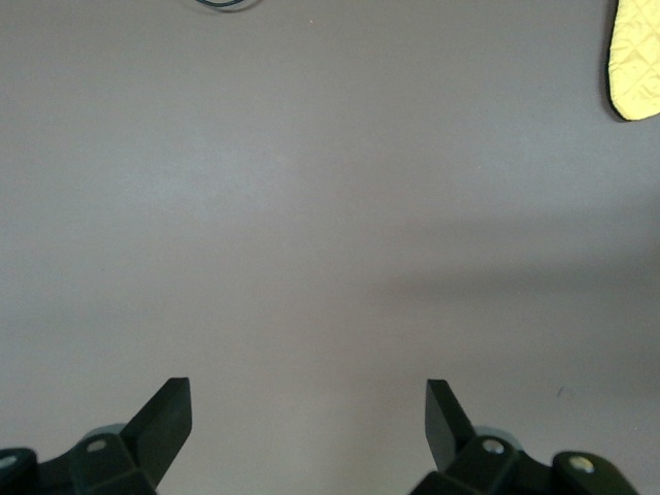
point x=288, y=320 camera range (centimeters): 62.2
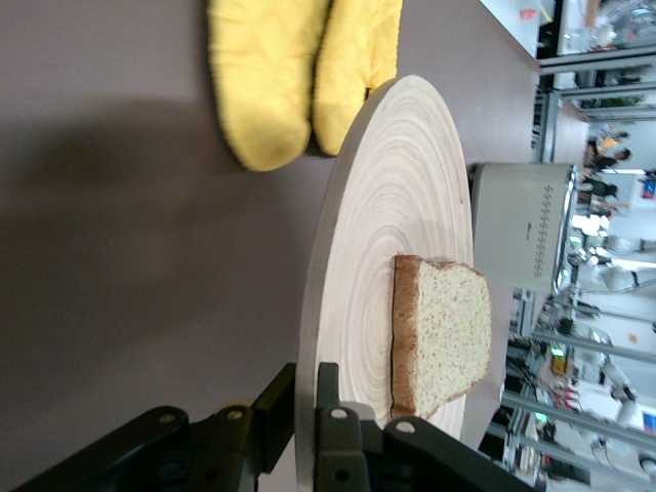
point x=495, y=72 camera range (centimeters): 85.4
